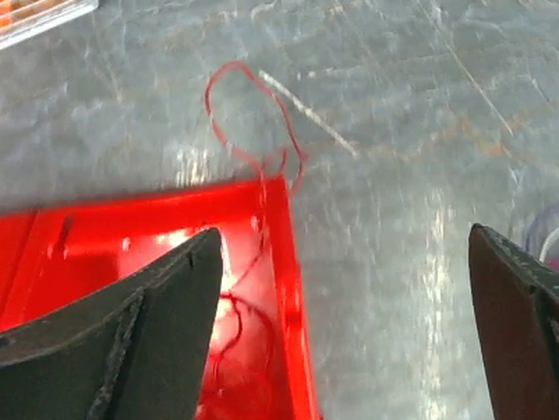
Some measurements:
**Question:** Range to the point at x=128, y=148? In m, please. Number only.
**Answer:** 0.299

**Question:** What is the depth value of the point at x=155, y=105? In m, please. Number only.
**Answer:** 0.296

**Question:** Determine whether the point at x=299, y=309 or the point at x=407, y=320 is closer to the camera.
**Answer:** point at x=299, y=309

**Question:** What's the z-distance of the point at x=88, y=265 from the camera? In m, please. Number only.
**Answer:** 0.284

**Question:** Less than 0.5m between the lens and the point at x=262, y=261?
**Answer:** yes

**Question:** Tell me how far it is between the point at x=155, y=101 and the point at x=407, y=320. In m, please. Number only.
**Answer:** 0.183

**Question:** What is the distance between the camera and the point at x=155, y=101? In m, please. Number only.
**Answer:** 0.296

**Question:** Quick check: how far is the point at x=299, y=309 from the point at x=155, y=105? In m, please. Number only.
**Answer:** 0.138

